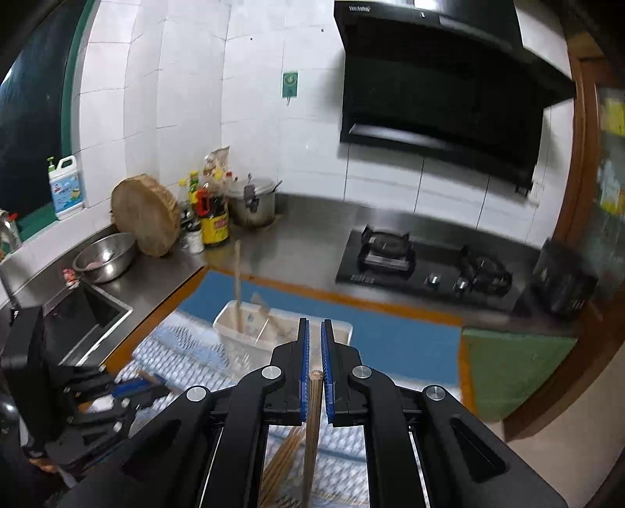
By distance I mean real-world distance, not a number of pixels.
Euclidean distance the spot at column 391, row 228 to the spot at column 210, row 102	41.7 inches
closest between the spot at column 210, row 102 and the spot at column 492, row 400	The spot at column 492, row 400
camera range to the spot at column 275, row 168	42.5 inches
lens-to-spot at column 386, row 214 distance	40.4 inches
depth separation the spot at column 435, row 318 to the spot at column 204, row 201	8.1 inches
